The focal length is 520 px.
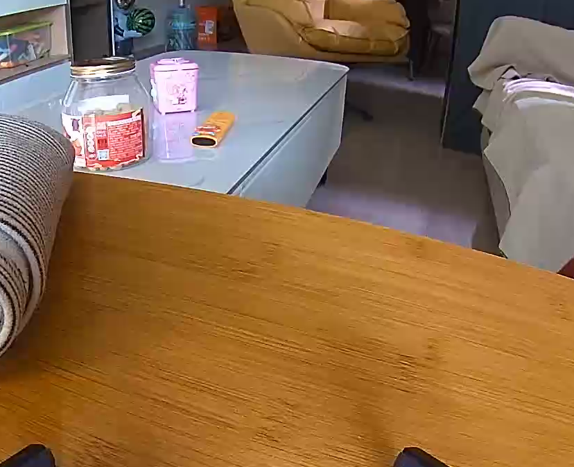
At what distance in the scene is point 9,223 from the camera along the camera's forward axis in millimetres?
151

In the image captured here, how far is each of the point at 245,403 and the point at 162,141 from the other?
0.65 m

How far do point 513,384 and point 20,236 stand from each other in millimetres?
194

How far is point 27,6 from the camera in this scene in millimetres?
2239

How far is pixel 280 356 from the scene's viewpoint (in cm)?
19.5

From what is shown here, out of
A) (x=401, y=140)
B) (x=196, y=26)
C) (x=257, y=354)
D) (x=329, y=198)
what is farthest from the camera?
(x=196, y=26)

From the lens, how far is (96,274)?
233 mm

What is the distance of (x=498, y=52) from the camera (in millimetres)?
1809

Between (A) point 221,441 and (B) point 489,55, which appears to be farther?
(B) point 489,55

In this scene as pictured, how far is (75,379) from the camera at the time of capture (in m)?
0.17

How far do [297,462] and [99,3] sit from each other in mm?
3304

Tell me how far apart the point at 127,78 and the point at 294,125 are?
0.34m

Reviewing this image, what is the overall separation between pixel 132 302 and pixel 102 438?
78mm

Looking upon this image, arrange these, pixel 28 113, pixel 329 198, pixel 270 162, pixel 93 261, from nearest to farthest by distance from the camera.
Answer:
pixel 93 261 → pixel 270 162 → pixel 28 113 → pixel 329 198

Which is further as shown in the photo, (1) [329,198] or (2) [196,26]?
(2) [196,26]

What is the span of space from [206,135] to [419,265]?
0.55 m

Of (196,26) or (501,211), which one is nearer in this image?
(501,211)

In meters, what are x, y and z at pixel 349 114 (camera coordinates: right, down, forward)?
(0.322, -0.609, 2.561)

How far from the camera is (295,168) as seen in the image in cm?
99.3

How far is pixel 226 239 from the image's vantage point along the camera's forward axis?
0.27m

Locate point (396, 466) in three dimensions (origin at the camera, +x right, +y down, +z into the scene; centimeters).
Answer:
(3.1, 6.1, 12.7)

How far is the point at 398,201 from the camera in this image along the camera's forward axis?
1.66m

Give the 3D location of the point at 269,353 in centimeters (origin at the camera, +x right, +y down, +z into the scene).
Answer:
(-0.7, 4.6, 19.5)
